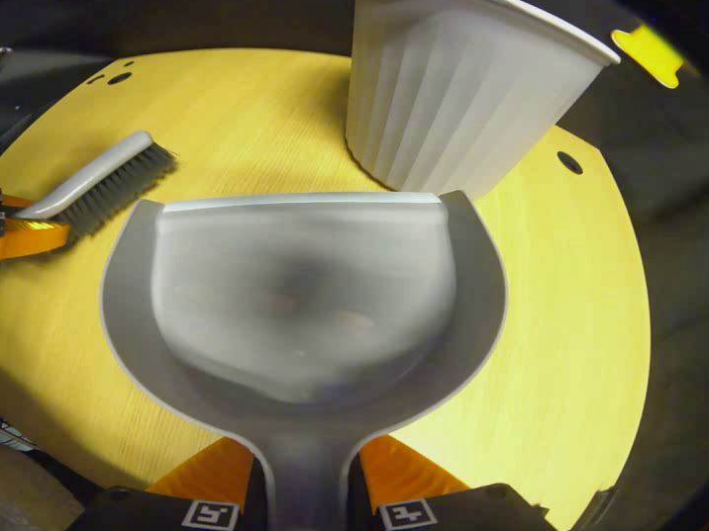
Question: closer to camera: the broom at <102, 182> or the grey dustpan at <300, 309>? Answer in a sentence.
Answer: The grey dustpan is closer to the camera.

Question: Would the desktop at <557, 358> be more than 22 inches from the camera in this shot?
Answer: No

Question: Figure out whether the point at <299, 84> or the white ribbed garbage bin at <449, 91> is nearer the camera. Answer in a sentence.
Answer: Pretty sure it's the white ribbed garbage bin at <449, 91>.

Question: Does the point at <383, 442> sit beyond the 9.3 inches mark from the camera?
Answer: No

Question: What's the length of the vector from the grey dustpan at <300, 309> to the broom at <102, 182>? Tell me briefly.
Answer: Straight line: 9 inches.

Question: which is deeper the point at <228, 213> or the point at <509, 393>
Answer in a sentence.
Answer: The point at <509, 393> is further away.

